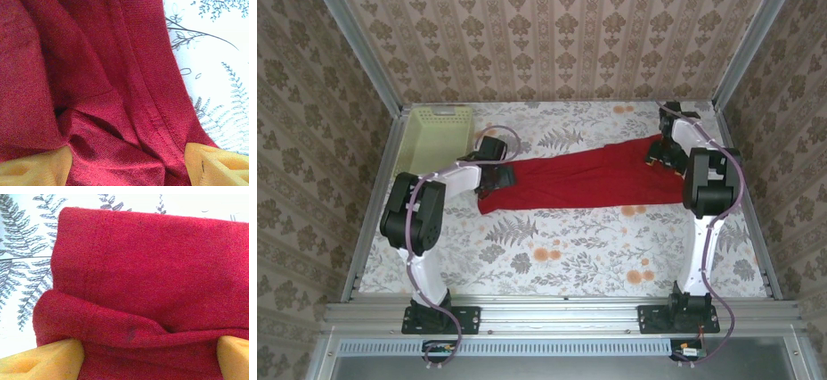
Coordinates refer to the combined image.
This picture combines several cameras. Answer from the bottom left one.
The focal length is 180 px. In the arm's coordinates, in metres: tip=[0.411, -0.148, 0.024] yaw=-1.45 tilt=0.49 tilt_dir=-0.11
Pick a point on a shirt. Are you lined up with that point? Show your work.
Shirt: pixel (148, 285)
Where the gripper would land: (148, 344)
Offset right in the picture ≈ 0.001 m
Offset up in the picture ≈ 0.032 m
Picture right, in the arm's axes = (cos(yaw), sin(yaw)) = (cos(-1.45), sin(-1.45)) = (0.121, -0.993)
Picture up, in the arm's axes = (-sin(yaw), cos(yaw)) = (0.993, 0.121)
Move = offset right * picture right + offset up * picture up = 0.001 * (0.121, -0.993) + 0.032 * (0.993, 0.121) = (0.032, 0.003) m
New position = tip + move = (0.411, -0.148) + (0.032, 0.003) = (0.443, -0.145) m
Length of the move = sqrt(0.032^2 + 0.003^2) = 0.032 m
Lined up (within 0.02 m)? 0.032 >= 0.02, so no
